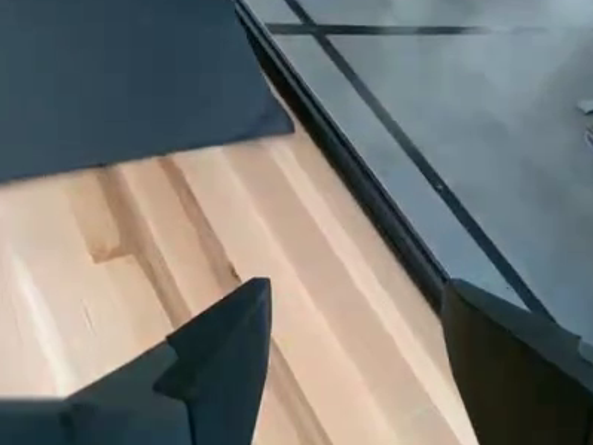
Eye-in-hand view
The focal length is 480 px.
For my depth test, please say which of point [384, 60] and point [491, 55] is the farther object.
Answer:
point [491, 55]
For my depth test, please say which of point [535, 90] and point [458, 165] is the farther object.
Answer:
point [535, 90]
For my depth test, please say which of point [474, 259] and point [373, 366] is the farther object.
Answer:
point [474, 259]
